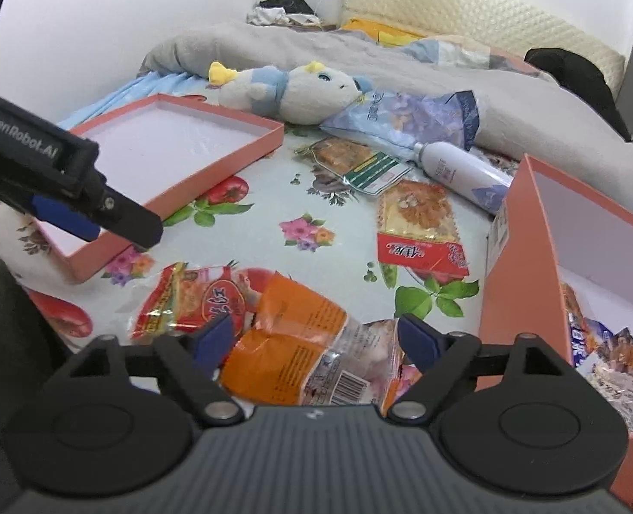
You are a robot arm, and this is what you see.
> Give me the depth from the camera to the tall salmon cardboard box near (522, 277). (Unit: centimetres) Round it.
20 cm
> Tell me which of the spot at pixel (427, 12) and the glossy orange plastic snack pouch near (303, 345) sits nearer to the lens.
The glossy orange plastic snack pouch near (303, 345)
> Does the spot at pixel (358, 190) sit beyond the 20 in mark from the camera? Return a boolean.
False
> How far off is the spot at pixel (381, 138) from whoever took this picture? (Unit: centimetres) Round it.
46 cm
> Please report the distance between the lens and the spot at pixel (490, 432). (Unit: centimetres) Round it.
5 cm
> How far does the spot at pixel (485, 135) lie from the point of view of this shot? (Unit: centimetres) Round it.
53 cm
